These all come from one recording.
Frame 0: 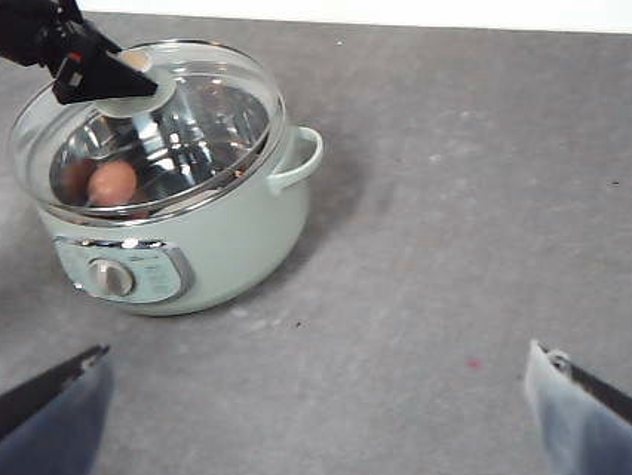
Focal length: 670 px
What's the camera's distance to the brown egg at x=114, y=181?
649mm
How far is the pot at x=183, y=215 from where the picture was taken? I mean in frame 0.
526mm
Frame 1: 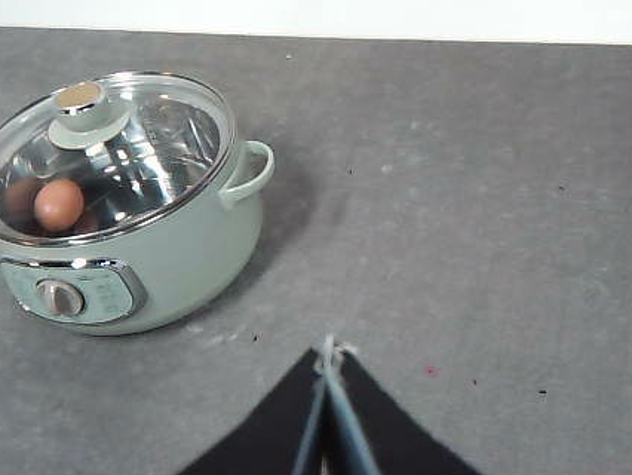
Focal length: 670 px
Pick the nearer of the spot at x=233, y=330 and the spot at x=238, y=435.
the spot at x=238, y=435
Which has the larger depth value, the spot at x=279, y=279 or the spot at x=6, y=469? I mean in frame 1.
the spot at x=279, y=279
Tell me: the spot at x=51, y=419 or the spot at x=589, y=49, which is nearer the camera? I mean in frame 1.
the spot at x=51, y=419
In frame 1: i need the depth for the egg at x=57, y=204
634mm
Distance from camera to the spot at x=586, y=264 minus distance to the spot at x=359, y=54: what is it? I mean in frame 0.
-293mm
